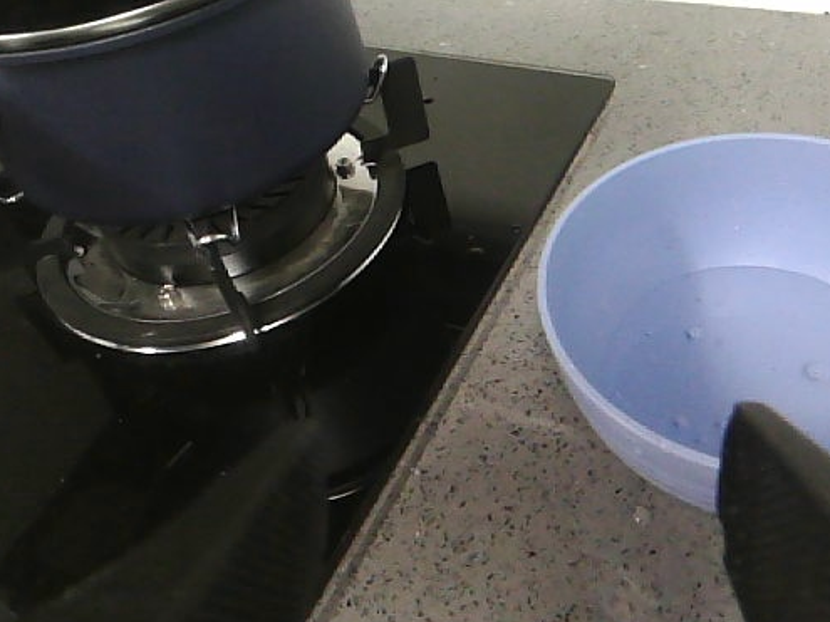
Question: You're trying to reach the light periwinkle bowl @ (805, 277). Move left or right?
Answer: Right

Question: Compute the distance along the gripper's forward axis from the finger tips to the light periwinkle bowl.
Answer: 0.196m

